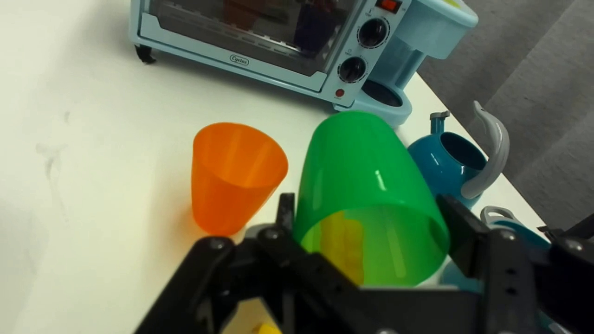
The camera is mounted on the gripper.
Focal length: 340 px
- the cup at <240, 163> measured width (cm): 7
- the cup at <240, 163> ↔ the toaster oven at <339, 50> distance (cm): 24
- farther from lens, the toaster oven or the cup at <240, 163>: toaster oven
